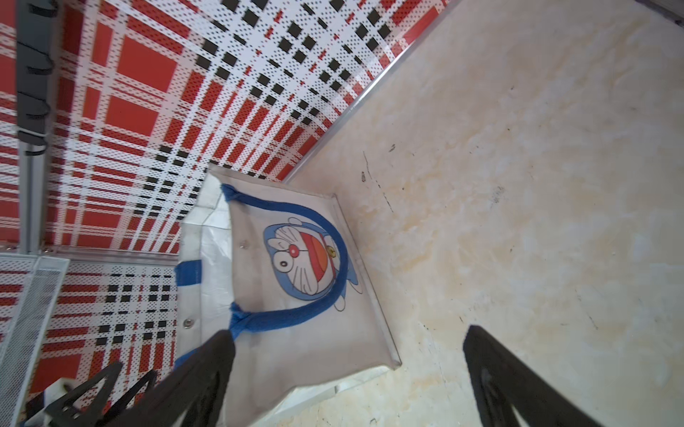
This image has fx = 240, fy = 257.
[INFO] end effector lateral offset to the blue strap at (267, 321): 2.9 in left.
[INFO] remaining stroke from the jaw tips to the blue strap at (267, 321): 3.9 in.
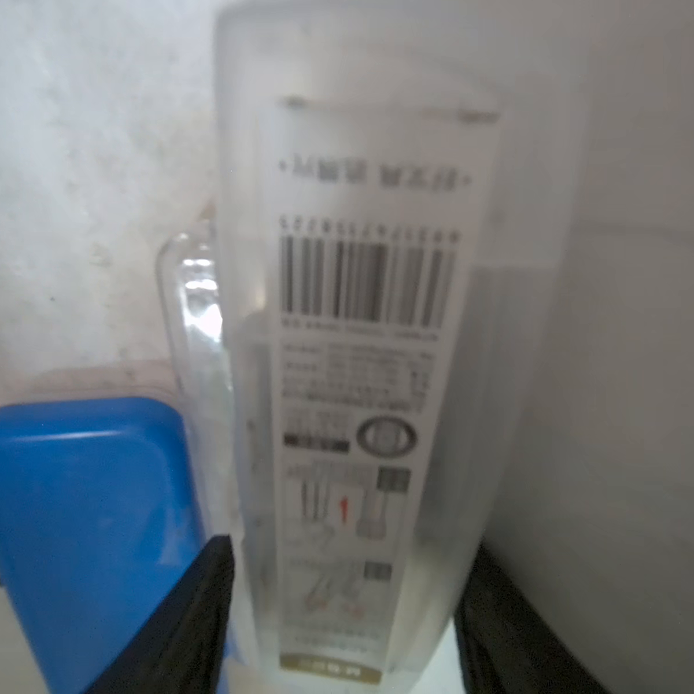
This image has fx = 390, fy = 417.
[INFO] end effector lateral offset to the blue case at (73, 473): 2.5 in left.
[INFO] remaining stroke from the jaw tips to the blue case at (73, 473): 0.3 in.
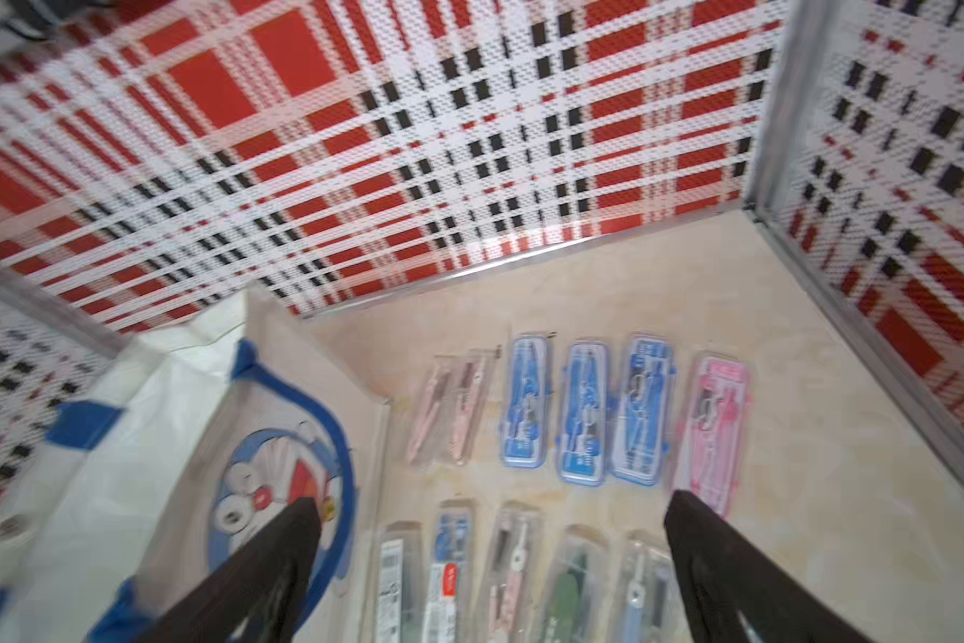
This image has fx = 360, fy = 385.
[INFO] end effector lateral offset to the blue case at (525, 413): 2.0 in right.
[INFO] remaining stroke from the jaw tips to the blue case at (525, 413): 10.8 in.
